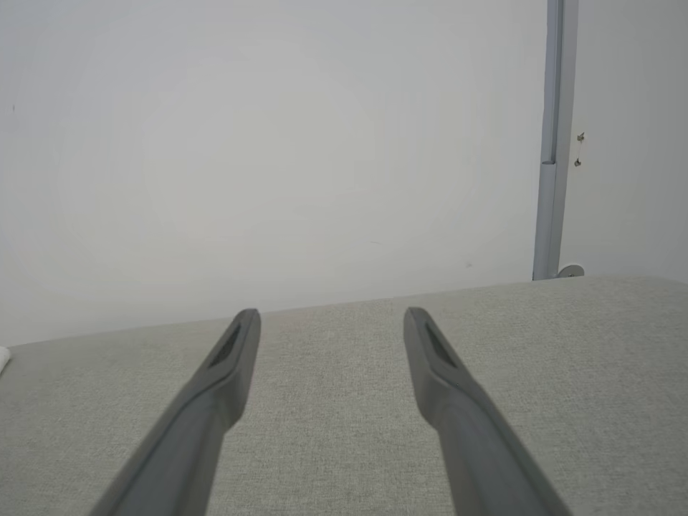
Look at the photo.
How much deeper does the point at (631, 62) sit in the image than the point at (675, 430)? 27.6 cm
Find which of the point at (11, 160) and the point at (331, 456) lies farther from the camera. the point at (11, 160)
camera to the point at (12, 18) distance pls 43.5 cm
